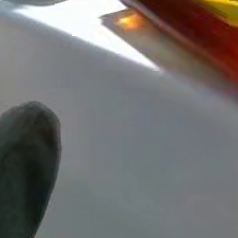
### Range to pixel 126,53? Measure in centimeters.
18.5 centimeters

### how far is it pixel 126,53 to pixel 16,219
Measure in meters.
0.114 meters

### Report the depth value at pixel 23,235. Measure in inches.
3.4 inches

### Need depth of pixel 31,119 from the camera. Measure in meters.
0.091 meters

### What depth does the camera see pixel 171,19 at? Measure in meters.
0.158 meters

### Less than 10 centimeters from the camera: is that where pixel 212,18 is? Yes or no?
no

